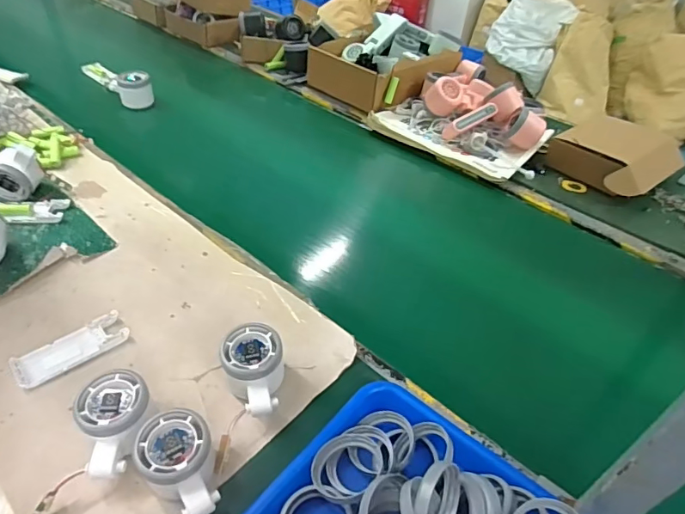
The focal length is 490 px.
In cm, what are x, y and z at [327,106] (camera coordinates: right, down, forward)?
(-3.0, -28.8, 93.5)

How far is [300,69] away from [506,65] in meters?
1.469

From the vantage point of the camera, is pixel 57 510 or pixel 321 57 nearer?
pixel 57 510

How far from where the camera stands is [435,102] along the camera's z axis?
33.66 inches

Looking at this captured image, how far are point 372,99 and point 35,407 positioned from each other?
2.306 feet

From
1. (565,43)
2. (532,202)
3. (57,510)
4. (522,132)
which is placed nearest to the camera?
(57,510)

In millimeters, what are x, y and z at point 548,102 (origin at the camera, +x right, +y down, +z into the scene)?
(890, -665, 2110)

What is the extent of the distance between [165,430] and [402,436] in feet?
0.660

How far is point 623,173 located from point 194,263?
0.622 meters

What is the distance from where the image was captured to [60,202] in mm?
645

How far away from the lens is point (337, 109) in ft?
3.058

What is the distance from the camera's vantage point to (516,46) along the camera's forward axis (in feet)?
6.926

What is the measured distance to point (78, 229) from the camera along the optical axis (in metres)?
0.620

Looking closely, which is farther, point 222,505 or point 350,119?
point 350,119

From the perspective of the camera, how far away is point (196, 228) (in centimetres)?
64.5

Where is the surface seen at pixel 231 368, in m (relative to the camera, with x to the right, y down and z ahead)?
(-0.100, 0.100, 0.439)

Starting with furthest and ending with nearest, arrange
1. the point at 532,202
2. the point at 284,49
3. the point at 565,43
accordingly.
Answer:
the point at 565,43 > the point at 284,49 > the point at 532,202

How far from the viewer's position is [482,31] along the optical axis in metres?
2.369

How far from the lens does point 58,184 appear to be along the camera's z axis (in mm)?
659

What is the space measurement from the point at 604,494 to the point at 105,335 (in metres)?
0.465

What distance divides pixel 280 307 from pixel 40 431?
25.0 cm

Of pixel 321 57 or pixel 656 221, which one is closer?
pixel 656 221

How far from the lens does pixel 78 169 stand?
715mm
